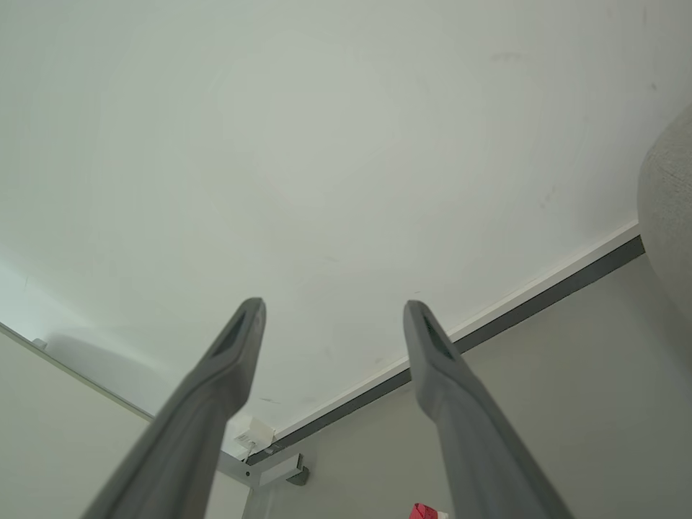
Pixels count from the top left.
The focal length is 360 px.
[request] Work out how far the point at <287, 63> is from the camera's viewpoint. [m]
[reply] 0.547 meters
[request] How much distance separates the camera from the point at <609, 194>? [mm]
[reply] 596 millimeters
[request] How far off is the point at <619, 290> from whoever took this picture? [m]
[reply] 0.625 meters
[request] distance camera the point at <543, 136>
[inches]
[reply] 22.2 inches
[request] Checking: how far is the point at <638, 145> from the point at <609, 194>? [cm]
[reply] 8.3 centimeters
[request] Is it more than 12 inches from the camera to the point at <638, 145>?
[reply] yep
